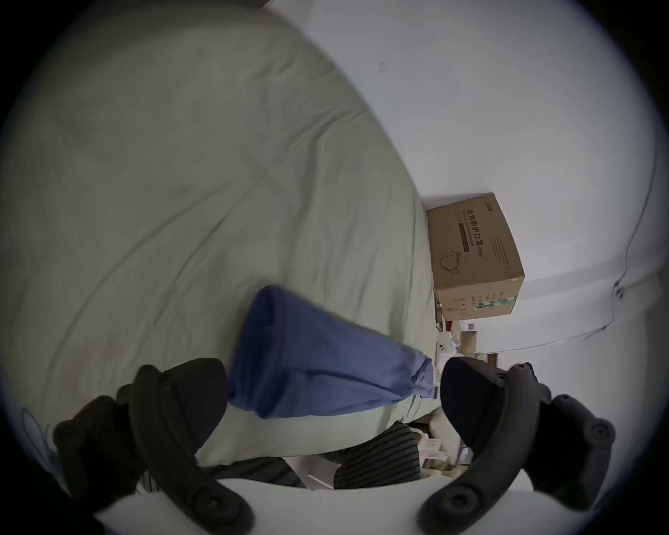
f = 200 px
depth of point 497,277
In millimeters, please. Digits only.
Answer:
773
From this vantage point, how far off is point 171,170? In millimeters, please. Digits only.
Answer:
128
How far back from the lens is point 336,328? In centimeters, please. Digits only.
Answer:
26.1
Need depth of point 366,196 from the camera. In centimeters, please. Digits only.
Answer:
43.8
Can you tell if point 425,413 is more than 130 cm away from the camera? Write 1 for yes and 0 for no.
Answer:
0
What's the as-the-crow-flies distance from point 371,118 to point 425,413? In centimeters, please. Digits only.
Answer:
128.0
